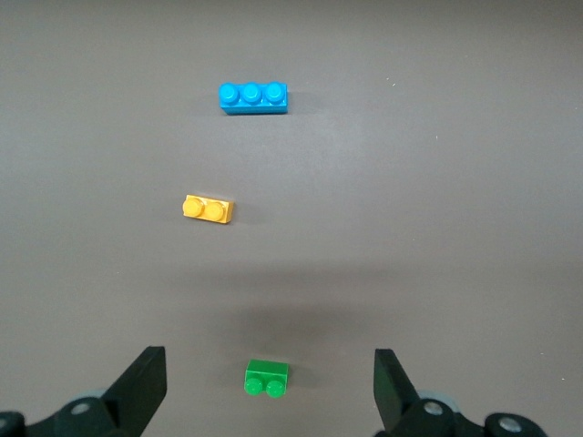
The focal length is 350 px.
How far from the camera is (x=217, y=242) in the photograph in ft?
1.801

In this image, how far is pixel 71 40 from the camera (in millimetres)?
528

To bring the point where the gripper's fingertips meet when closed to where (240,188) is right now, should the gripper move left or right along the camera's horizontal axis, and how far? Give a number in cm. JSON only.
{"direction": "left", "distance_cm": 7.2}

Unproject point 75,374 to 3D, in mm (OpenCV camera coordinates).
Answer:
(-358, 248, 570)

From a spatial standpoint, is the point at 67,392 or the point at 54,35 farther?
the point at 67,392

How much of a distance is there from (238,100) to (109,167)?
0.754 feet

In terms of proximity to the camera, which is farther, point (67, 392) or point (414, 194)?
point (67, 392)

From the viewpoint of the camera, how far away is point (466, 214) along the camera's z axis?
1.770ft

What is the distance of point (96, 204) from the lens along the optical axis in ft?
1.794

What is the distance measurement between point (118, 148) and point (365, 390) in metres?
0.544

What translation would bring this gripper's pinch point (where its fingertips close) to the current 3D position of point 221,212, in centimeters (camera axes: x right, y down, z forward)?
(-9.3, -7.7, 33.7)

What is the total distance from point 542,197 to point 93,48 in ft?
2.360

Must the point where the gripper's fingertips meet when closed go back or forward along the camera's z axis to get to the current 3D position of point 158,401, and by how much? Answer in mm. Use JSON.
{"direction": "back", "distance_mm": 20}

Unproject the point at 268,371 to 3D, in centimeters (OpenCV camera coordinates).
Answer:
(-3.9, 22.6, 53.2)

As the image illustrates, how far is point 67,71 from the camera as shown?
20.93 inches

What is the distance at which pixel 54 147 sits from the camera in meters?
0.541

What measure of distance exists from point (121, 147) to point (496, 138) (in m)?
0.571

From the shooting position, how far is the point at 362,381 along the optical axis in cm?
56.4

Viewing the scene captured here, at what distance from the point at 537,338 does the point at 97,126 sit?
76.4 centimetres

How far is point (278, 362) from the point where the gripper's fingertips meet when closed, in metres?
0.431

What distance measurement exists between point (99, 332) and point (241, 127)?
0.398m

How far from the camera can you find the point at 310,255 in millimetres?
548

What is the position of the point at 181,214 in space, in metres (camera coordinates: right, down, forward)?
(-0.174, -0.013, 0.546)

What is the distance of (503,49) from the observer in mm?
520
